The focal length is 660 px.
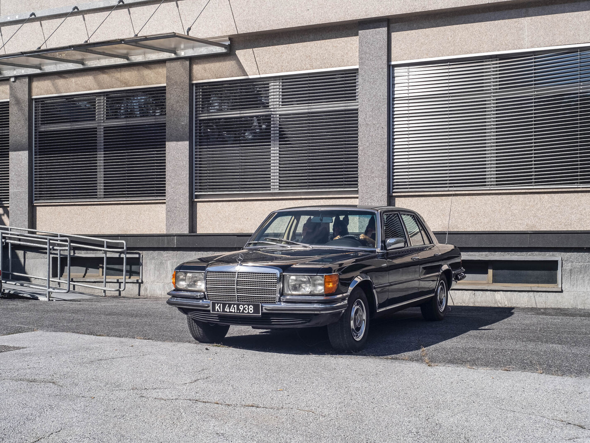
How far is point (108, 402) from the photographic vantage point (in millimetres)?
4884

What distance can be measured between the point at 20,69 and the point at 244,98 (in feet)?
19.0

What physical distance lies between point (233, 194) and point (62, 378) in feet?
28.7

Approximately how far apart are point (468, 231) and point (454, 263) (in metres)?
2.46

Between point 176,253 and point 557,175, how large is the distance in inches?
305

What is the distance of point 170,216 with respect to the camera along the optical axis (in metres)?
14.4

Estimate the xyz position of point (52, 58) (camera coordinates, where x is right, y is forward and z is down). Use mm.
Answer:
(-5340, 14452, -3581)

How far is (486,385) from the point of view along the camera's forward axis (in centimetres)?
550

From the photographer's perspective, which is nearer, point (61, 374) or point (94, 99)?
point (61, 374)

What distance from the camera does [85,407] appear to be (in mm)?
4752

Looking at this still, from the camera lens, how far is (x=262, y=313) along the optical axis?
675 cm

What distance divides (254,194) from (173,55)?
351 cm

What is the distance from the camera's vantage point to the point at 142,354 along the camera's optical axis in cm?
684

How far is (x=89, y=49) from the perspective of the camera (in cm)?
1363

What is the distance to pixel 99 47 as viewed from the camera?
44.6 ft

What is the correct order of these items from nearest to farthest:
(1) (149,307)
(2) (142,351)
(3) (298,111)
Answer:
(2) (142,351), (1) (149,307), (3) (298,111)

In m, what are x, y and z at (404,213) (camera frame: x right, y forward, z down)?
(1.51, 9.12, -0.11)

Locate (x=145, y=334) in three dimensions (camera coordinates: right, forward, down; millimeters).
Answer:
(-1888, 8339, 1421)

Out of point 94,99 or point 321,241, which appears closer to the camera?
point 321,241

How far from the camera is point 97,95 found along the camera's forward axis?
15357 mm

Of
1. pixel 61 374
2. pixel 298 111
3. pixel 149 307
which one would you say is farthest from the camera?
pixel 298 111

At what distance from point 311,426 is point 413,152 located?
940 cm

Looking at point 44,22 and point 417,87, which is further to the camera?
point 44,22
